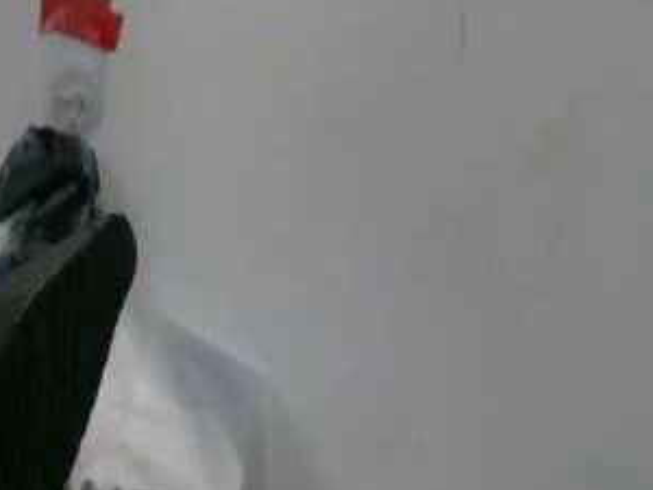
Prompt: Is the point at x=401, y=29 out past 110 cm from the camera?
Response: no

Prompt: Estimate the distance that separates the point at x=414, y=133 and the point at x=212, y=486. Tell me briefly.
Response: That's roughly 21 cm.

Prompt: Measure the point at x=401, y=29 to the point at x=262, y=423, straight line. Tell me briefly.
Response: Somewhere around 21 cm.

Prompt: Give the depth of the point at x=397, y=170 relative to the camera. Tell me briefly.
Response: Approximately 46 cm.

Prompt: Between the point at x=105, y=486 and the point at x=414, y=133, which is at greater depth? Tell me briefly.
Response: It's the point at x=414, y=133.

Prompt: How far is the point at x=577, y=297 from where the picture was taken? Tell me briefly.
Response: Roughly 44 cm.

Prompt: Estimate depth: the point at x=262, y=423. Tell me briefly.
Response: Around 45 cm.

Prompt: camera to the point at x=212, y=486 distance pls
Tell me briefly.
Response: Depth: 40 cm.

